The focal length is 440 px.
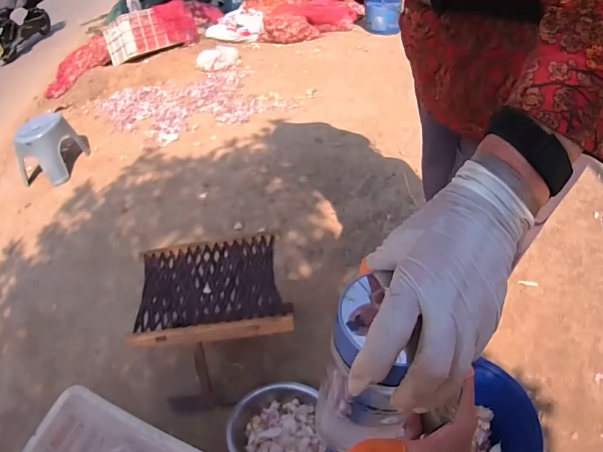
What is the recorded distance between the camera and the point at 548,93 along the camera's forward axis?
233 mm

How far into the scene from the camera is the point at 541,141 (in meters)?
0.247

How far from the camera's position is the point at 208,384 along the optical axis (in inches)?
38.65

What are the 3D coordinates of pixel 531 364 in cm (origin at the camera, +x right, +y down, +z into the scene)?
(60.2, 35.4, 100.1)

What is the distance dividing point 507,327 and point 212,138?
1.478 metres

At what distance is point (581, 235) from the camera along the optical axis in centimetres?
134.5

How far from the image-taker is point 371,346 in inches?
8.77

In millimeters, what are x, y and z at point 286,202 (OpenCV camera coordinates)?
(-55, -85, 1582)

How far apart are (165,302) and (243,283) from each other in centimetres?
16.9

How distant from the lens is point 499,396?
24.38 inches

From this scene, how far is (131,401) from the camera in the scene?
40.51 inches

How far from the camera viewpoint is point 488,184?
0.829 feet

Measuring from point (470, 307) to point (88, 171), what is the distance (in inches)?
82.23

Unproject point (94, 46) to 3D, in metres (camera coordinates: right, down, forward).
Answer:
(-1.583, -1.410, 2.940)

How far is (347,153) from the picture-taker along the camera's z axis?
1839mm
